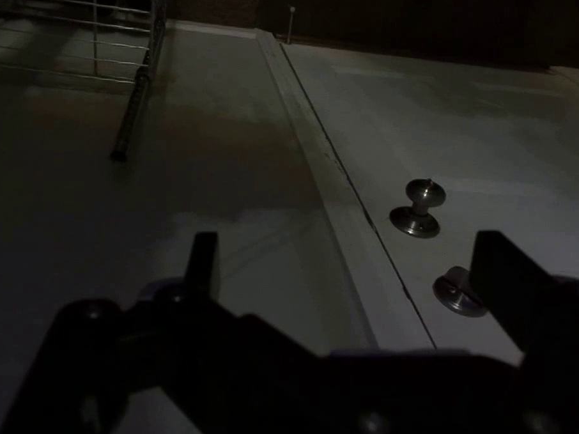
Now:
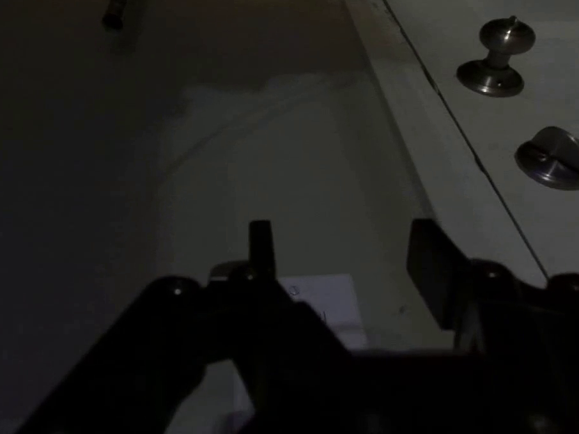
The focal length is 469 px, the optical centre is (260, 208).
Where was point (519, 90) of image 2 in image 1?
[436, 233]
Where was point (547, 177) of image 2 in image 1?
[456, 306]
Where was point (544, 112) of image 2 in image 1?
[455, 253]
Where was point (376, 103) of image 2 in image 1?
[327, 237]
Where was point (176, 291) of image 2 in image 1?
on the gripper
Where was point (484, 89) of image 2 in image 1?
[410, 230]
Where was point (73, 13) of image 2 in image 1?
[79, 141]
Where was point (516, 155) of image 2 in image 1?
[434, 286]
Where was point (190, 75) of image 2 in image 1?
[178, 203]
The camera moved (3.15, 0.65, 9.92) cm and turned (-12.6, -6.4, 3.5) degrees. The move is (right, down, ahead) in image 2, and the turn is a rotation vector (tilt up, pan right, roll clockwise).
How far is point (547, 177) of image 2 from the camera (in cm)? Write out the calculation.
Match in image 1: (456, 306)
Lens distortion: small
Corrected for the turn = (456, 306) rotated by (12.6, 6.4, -3.5) degrees = (519, 190)
Disparity in x = 519 - 547 = -28 px
Pixels from centre = 519 - 260 = 259 px
Depth = (focal length × move right - pixels from centre × move ahead) / disparity = (469 × 3.15 - 259 × 9.92) / (-28) = (1477.35 - 2569.28) / (-28) = -1091.93 / (-28) = 39.0 cm
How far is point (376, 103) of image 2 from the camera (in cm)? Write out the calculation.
Match in image 1: (327, 237)
Lens distortion: small
Corrected for the turn = (327, 237) rotated by (12.6, 6.4, -3.5) degrees = (381, 127)
Disparity in y = 127 - 103 = 24 px
Pixels from centre = 127 - 208 = -81 px
Depth = (focal length × move down - pixels from centre × move ahead) / disparity = (469 × 0.65 - (-81) × 9.92) / 24 = (304.85 - (-803.52)) / 24 = 1108.37 / 24 = 46.2 cm
